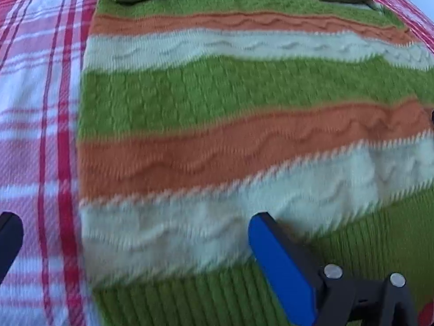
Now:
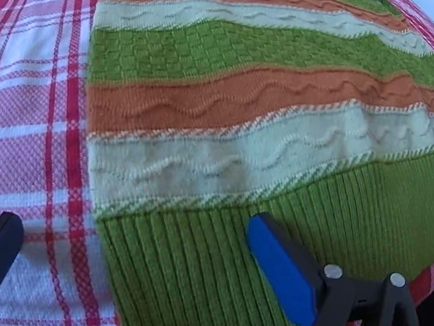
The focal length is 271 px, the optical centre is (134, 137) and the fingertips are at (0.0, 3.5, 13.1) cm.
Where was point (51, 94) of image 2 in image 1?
[41, 150]
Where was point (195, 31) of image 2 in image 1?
[192, 70]
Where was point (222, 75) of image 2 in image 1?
[222, 124]
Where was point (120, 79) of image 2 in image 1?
[112, 135]
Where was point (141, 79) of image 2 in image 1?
[135, 133]
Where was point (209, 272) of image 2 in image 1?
out of view
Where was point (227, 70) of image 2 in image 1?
[227, 118]
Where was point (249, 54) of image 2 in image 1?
[250, 97]
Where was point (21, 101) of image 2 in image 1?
[11, 158]
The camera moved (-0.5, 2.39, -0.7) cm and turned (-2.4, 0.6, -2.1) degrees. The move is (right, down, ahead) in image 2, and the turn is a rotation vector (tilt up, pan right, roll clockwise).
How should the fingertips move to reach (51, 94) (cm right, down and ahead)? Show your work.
Match in image 1: (41, 150)
Lens distortion: small
Without the rotation = (41, 150) rotated by (2.4, -0.6, 2.1) degrees = (38, 135)
Parallax in y = 135 - 94 = 41 px
Pixels from centre = 135 - 137 = -2 px
Depth = (focal length * move down - pixels from centre * move ahead) / parallax = (271 * 2.39 - (-2) * (-0.7)) / 41 = (647.69 - 1.4) / 41 = 646.29 / 41 = 15.8 cm
Right of the camera ~ -5.0 cm
Down from the camera ~ -2.6 cm
Offset = (right, down, depth) - fingertips = (-5.0, -2.6, 15.8) - (0.0, 3.5, 13.1) = (-5.0, -6.1, 2.7) cm
Between the fingers? no
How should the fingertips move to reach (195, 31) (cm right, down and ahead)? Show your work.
Match in image 1: (192, 70)
Lens distortion: too large to triangulate
Depth by eye ~ 16.7 cm
Right of the camera ~ 4.1 cm
Down from the camera ~ -7.1 cm
Offset = (right, down, depth) - fingertips = (4.1, -7.1, 16.7) - (0.0, 3.5, 13.1) = (4.1, -10.6, 3.6) cm
Between the fingers? no
